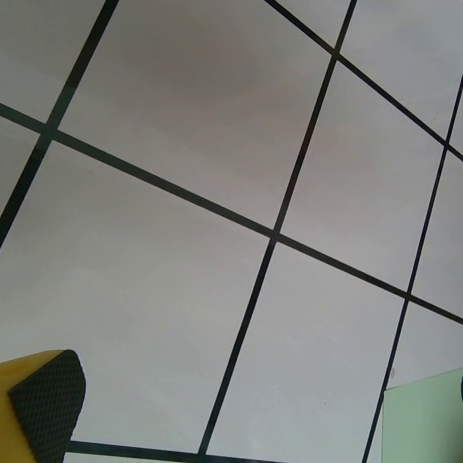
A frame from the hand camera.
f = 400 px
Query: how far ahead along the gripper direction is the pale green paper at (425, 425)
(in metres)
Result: 0.093 m
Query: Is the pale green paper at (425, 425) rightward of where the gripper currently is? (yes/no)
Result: yes
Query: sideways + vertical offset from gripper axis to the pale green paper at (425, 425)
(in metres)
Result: right by 0.095 m; down by 0.144 m
